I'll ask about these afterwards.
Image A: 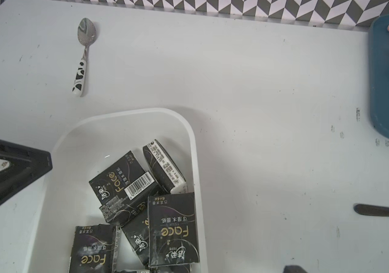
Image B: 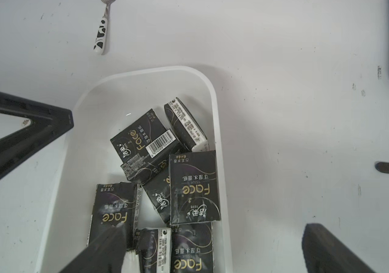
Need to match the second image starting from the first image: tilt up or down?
down

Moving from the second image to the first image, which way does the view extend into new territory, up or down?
up

